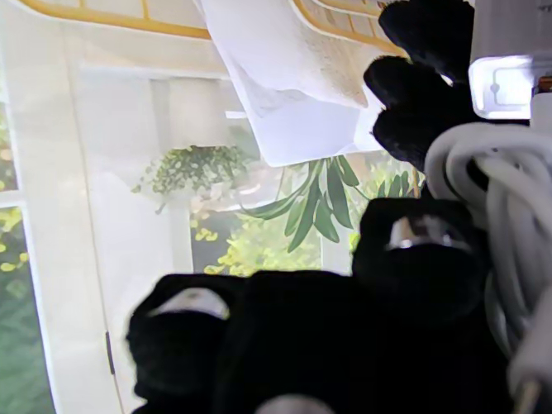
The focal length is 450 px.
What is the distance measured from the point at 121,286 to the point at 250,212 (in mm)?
153

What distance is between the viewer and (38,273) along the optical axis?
15.75 inches

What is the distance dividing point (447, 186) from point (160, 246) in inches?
16.11

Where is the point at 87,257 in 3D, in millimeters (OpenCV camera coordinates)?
(-157, 43, 423)

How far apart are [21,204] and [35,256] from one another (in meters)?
0.042

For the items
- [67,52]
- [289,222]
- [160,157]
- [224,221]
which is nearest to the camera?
[67,52]

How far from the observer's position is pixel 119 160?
435 mm

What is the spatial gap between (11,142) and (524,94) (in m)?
0.379

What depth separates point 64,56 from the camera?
1.340 feet

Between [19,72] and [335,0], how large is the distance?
14.56 inches

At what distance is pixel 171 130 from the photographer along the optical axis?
0.461 metres

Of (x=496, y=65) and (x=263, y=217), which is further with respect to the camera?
(x=263, y=217)

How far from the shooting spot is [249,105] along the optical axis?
20.04 inches

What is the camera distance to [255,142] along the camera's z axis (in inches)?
20.41

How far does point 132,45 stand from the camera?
44.0cm

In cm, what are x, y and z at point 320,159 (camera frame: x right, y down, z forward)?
(6.0, -6.2, 58.7)

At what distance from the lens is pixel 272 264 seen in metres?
0.556

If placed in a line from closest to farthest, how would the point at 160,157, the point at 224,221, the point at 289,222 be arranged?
the point at 160,157, the point at 224,221, the point at 289,222

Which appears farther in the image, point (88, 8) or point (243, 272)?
point (243, 272)

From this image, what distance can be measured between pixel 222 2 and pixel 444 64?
1.229 ft

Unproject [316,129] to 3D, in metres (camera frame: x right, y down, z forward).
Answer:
(0.053, -0.098, 0.565)

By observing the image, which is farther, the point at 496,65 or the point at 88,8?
the point at 88,8

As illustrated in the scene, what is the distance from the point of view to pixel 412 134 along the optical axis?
17.1 centimetres
